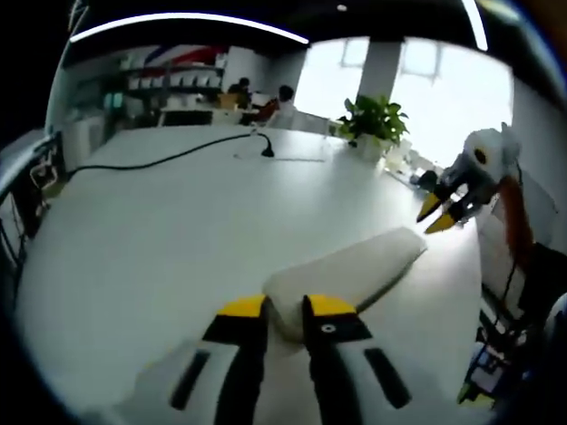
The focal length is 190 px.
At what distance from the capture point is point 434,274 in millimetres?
207

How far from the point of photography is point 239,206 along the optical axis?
26.5cm

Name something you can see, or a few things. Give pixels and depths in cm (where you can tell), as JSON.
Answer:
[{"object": "potted plant", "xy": [373, 120], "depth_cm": 78.7}, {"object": "cutlery case", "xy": [355, 269], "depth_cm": 15.9}, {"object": "white table", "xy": [172, 233], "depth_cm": 18.8}, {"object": "black cable", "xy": [172, 156]}]

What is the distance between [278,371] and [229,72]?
5276 millimetres

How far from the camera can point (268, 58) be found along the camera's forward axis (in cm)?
391.2

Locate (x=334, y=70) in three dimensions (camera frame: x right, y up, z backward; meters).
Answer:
(0.936, 2.670, -2.720)

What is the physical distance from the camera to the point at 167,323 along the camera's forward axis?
105 millimetres

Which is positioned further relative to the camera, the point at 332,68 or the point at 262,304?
the point at 332,68

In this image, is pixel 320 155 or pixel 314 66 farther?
pixel 314 66

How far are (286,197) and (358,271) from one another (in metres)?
0.190

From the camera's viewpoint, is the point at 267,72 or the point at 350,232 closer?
the point at 350,232

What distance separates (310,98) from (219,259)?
4030 mm

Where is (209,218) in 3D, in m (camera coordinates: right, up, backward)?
(-0.094, -0.008, -0.226)

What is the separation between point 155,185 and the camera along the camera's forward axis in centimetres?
26.6

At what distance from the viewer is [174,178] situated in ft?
0.984

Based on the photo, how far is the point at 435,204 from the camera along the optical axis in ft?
0.664

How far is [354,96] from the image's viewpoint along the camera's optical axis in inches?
100.34

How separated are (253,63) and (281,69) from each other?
79.0cm
